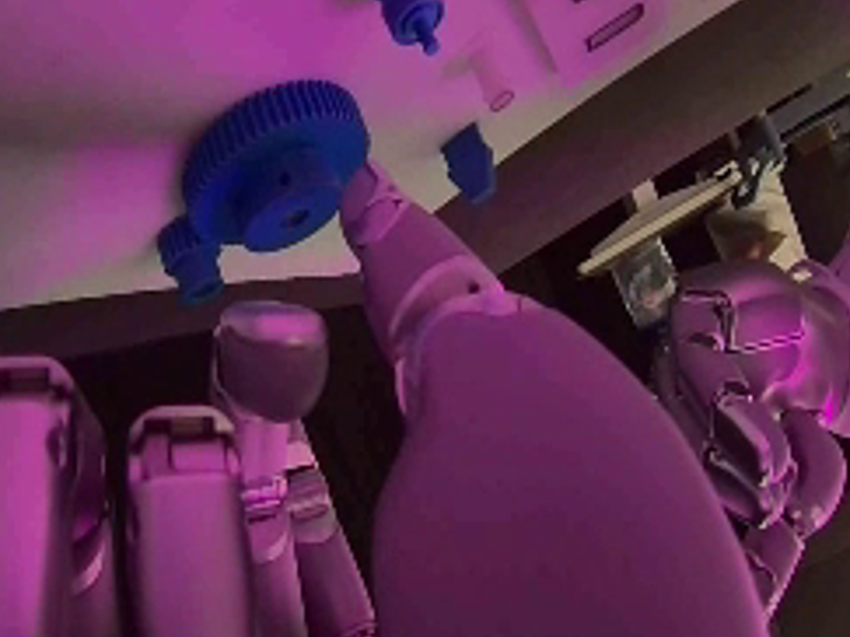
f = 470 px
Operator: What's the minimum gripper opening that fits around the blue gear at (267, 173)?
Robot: Roughly 5.5 cm.
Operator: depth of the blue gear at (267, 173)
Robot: Roughly 12.7 cm.
